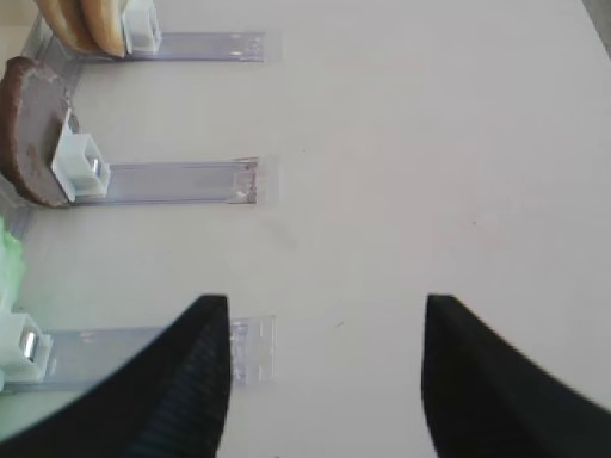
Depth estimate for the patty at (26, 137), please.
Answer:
The patty at (26, 137) appears at a camera distance of 336 millimeters.
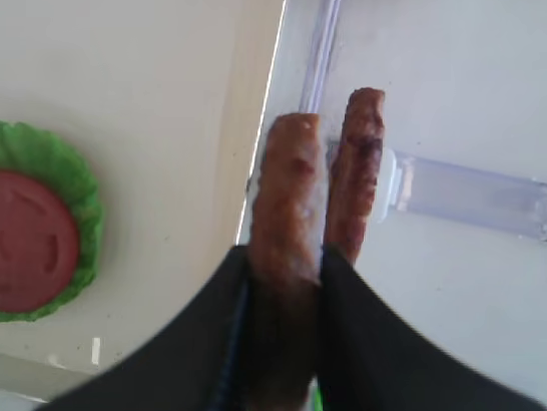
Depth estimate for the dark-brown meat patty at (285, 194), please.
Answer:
The dark-brown meat patty at (285, 194) appears at a camera distance of 104 millimeters.
